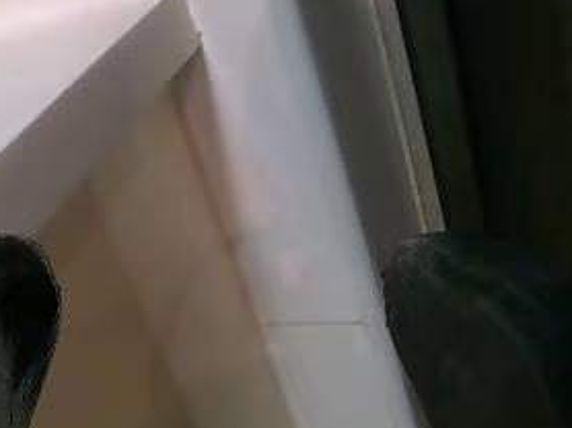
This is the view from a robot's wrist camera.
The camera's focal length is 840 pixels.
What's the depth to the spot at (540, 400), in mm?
71 millimetres

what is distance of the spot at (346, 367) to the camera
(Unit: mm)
525 millimetres

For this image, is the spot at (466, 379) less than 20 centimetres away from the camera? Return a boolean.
True

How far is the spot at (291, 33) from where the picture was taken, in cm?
40 centimetres

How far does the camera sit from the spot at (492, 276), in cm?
8 centimetres

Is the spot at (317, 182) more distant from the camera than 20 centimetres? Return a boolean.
True

